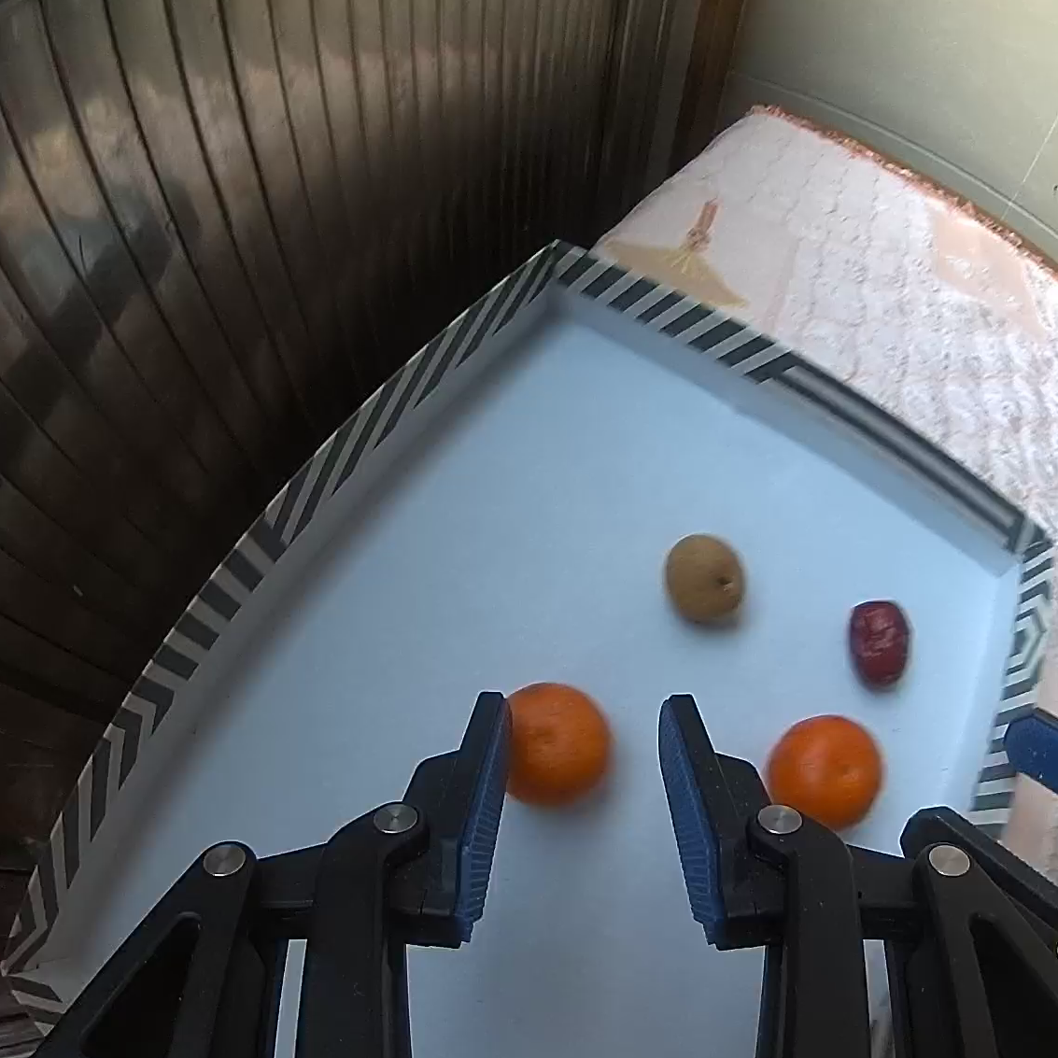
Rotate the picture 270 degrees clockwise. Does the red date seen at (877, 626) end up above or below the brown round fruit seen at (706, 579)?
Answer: above
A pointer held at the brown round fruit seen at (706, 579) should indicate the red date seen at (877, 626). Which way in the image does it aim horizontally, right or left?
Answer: right
